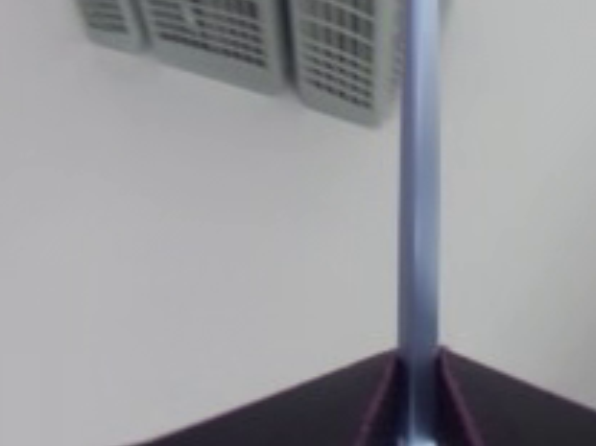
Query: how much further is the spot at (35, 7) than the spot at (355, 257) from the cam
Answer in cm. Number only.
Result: 12.5
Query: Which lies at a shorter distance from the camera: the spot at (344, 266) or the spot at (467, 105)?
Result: spot at (344, 266)
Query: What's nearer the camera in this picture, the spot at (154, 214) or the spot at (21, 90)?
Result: spot at (154, 214)
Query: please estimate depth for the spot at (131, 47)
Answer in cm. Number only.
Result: 39.5
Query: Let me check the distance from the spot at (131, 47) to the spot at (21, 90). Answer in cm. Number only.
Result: 7.9
